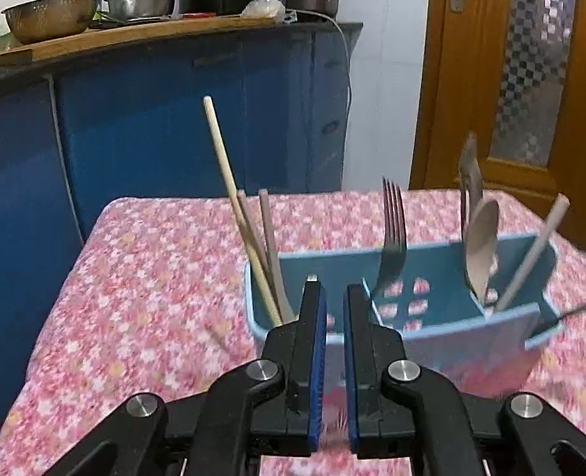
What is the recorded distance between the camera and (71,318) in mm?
299

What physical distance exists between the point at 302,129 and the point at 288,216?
0.79 metres

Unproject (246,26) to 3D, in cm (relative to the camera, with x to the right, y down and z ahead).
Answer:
(-10.7, -43.8, 73.4)

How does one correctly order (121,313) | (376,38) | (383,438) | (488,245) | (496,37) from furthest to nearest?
(376,38) > (496,37) > (121,313) > (488,245) > (383,438)

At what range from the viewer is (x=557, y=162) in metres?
1.26

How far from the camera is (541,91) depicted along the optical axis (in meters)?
1.17

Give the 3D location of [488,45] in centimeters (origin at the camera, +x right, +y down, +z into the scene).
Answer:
(69.9, -69.1, 116.7)

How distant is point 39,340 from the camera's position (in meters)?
0.28

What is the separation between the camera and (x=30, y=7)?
493 millimetres

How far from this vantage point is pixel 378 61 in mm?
1404

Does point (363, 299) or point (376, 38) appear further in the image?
point (376, 38)

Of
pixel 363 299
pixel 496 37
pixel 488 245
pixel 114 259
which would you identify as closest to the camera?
pixel 363 299

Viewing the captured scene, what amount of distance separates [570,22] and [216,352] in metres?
1.52

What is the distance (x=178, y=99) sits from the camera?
65.8 cm

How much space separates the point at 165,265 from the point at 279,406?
32.7 centimetres

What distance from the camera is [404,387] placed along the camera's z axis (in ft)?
0.25

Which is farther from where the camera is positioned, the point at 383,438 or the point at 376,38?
the point at 376,38

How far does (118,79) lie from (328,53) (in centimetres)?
87.8

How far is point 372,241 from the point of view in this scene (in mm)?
419

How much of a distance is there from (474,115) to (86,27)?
1.31m

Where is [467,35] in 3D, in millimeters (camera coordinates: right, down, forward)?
(622, -730, 1180)

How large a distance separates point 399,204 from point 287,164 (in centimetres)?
99.0

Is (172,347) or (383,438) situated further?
(172,347)
